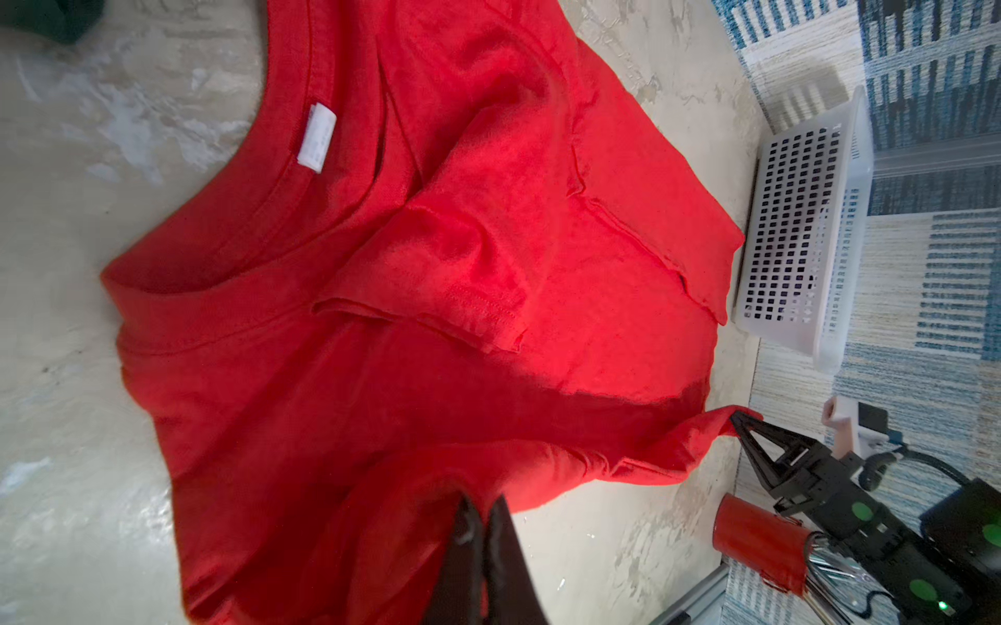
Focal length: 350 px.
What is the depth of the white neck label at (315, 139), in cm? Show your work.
Physical size ≈ 2.6 cm
Endpoints: (308, 167), (325, 107)
Apparent size = √((325 − 308)² + (167 − 107)²) = 62 px
Distance from the camera = focal length × physical size / apparent size = 350 × 2.6 / 62 = 14.7 cm
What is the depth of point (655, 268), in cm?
36.6
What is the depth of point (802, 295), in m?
0.457
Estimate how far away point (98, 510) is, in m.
0.130
